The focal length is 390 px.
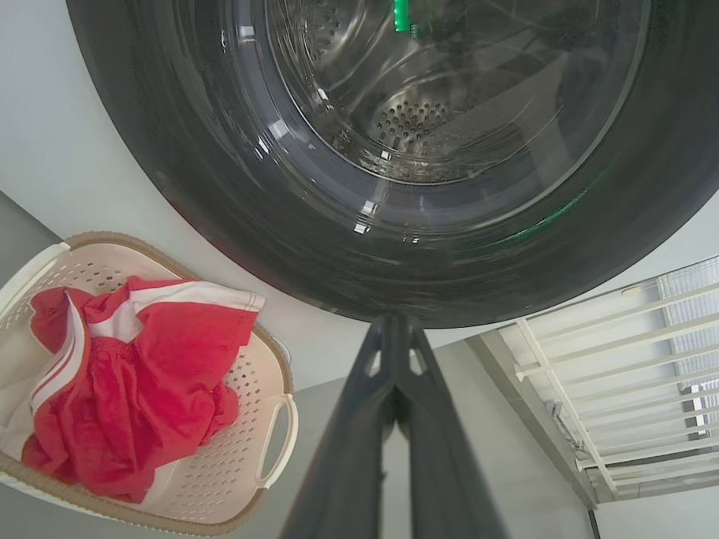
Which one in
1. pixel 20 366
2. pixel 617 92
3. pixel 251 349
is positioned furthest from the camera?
pixel 251 349

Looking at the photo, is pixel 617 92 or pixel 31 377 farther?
pixel 31 377

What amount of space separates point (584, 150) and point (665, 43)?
0.09 m

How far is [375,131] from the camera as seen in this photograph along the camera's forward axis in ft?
1.24

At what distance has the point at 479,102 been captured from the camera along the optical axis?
0.34 m

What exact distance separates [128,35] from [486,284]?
1.176 feet

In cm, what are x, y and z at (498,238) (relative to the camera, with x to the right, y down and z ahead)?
(13.1, -2.9, 35.2)

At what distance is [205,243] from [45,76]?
0.667ft

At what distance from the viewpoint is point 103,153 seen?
1.272 ft

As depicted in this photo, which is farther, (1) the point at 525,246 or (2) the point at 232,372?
(2) the point at 232,372

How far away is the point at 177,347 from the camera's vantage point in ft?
1.42

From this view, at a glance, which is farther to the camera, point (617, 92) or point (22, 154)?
point (22, 154)

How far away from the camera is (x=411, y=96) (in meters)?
0.35

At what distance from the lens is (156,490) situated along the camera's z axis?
0.46 metres

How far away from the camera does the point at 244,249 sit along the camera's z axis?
391mm

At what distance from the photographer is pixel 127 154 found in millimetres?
384

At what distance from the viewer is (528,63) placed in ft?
0.99

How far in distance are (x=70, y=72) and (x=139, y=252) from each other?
178 millimetres

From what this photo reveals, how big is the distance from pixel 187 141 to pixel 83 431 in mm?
280

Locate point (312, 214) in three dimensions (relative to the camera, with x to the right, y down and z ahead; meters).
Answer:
(-0.045, -0.053, 0.376)

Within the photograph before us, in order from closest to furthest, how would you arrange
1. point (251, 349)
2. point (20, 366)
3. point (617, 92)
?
point (617, 92) < point (20, 366) < point (251, 349)

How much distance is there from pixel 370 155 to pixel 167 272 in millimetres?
264

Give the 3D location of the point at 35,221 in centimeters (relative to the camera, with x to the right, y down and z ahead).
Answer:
(-39.1, -5.9, 48.1)
